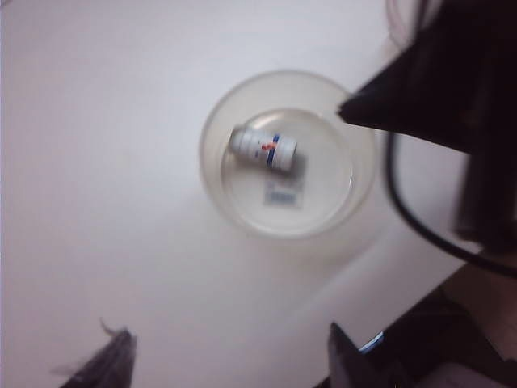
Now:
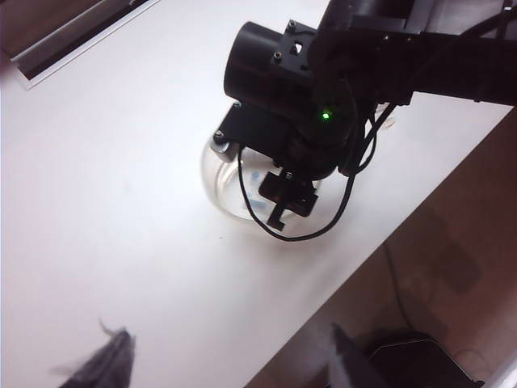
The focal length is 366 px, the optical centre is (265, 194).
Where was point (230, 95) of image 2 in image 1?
moved
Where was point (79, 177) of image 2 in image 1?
[64, 138]
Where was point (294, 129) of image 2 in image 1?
moved
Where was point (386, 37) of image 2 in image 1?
moved
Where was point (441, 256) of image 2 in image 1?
hidden
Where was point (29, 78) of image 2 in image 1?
out of view
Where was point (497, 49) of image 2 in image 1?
moved
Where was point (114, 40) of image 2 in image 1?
out of view
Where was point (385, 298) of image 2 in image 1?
hidden
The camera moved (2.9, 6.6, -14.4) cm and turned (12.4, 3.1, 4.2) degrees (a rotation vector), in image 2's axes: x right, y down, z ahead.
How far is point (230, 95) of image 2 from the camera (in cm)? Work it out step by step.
Match in image 1: it moved, so can't triangulate
Depth by eye ~ 28.9 cm
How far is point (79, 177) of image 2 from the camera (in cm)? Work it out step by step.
Match in image 1: (64, 138)
Lens distortion: small
With the camera's turn undone = (64, 138) rotated by (-12.4, -3.1, -4.2) degrees = (38, 233)
Disparity in y = 233 - 177 = 56 px
Pixels from centre = 233 - 194 = 39 px
Depth = (focal length * move down - pixels from centre * move ahead) / disparity = (366 * 6.6 - 39 * (-14.4)) / 56 = (2415.6 - (-561.6)) / 56 = 2977.2 / 56 = 53.2 cm
